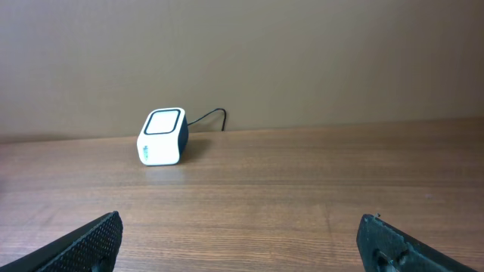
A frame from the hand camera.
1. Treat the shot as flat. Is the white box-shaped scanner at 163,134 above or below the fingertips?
Above
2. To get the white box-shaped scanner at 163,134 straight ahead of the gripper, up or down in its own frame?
Down
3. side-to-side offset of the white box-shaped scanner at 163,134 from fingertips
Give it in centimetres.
Left by 15.9 centimetres
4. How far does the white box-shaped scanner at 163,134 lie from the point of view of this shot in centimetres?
50.4 centimetres
